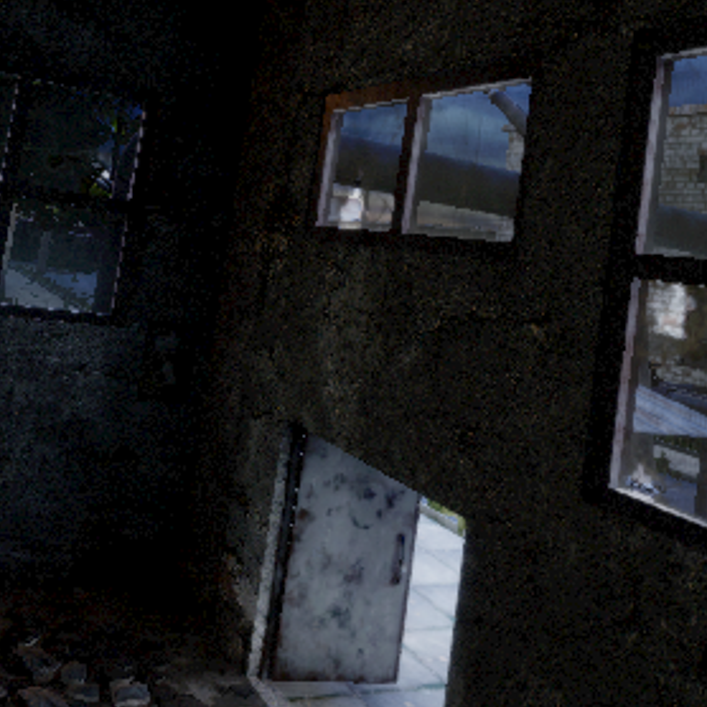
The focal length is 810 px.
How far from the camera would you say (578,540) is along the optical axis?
4.70 metres

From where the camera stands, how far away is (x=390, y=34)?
632cm

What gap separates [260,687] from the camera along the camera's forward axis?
24.7 ft

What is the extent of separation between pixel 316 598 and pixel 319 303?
2599mm

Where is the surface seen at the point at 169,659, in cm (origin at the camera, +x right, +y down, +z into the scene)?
(-164, 251, 750)

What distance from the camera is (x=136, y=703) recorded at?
269 inches

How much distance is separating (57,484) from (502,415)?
4.98 metres

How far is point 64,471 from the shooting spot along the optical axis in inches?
324

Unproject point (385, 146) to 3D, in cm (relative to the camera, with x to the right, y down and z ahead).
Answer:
(40, -279, 1064)

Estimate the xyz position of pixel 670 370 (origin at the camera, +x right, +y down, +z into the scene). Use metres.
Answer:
(11.20, 0.14, 32.41)

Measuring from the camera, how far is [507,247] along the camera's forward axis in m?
5.22

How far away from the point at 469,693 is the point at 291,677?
2821mm

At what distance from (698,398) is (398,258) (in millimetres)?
22660

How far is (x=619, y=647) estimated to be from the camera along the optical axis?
449cm

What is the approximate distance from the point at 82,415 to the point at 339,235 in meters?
3.36

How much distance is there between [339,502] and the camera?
7.67 metres

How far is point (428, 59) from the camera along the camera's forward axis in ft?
19.3
